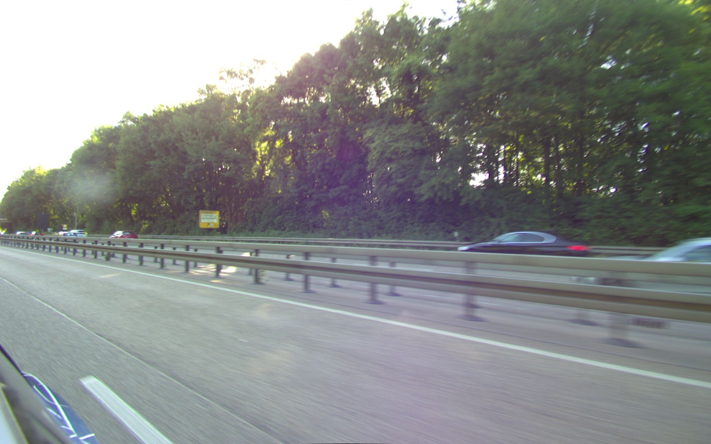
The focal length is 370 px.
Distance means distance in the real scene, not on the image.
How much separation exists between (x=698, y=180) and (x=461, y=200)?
409 inches

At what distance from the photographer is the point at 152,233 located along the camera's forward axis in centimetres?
5687

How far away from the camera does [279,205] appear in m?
39.0

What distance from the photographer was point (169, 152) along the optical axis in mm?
46111

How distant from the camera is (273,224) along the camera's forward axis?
39435 mm

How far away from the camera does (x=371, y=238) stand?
29.0m

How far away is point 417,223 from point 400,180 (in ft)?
11.6

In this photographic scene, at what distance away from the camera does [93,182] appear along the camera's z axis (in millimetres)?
57102

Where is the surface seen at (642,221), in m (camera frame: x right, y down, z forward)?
(13.71, 0.01, 17.33)

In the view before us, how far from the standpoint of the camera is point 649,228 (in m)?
17.3

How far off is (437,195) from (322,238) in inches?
440

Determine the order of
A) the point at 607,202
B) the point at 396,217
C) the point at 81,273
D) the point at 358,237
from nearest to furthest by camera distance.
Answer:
the point at 81,273
the point at 607,202
the point at 396,217
the point at 358,237

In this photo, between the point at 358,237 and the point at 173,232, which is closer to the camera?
the point at 358,237

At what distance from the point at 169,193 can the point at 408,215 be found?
149ft

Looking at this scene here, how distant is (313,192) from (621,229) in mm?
22036

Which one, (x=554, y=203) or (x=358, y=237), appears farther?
(x=358, y=237)

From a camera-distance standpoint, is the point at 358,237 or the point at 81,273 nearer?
the point at 81,273

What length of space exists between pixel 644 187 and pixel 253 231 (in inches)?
1353

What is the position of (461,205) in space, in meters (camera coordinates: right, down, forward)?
(6.55, -0.89, 21.73)

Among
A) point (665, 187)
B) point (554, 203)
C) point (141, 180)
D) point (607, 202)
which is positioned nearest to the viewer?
point (665, 187)

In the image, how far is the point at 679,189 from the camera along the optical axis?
16.9 m

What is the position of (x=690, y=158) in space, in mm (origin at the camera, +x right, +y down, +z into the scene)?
(15123, -2687, 16416)

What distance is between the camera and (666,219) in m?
16.9
